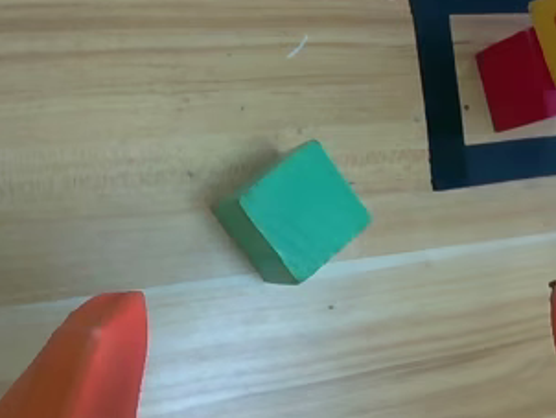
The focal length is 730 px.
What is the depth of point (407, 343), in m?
0.336
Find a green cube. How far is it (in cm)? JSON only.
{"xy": [293, 210], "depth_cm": 27.3}
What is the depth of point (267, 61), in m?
0.313
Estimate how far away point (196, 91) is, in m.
0.301
